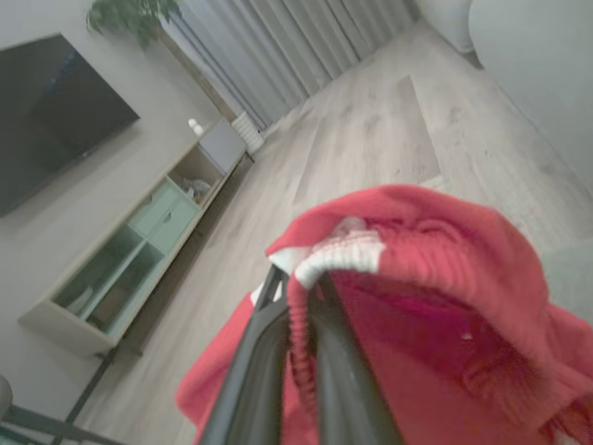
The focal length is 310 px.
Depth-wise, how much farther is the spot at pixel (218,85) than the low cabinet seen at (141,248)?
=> About 1.76 metres.
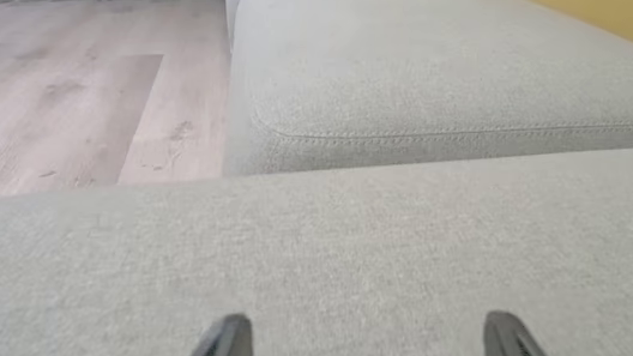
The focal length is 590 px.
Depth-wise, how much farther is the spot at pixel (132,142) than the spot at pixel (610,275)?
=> About 1.25 metres.
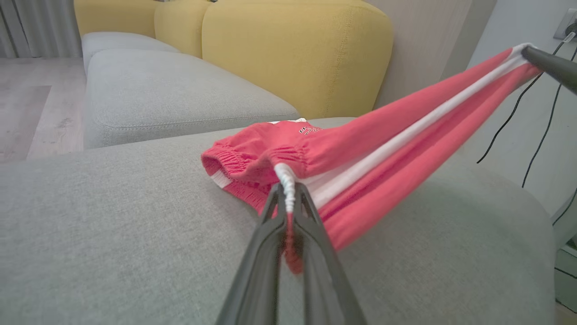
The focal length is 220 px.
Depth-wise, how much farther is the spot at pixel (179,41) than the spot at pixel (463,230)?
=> About 1.36 metres.
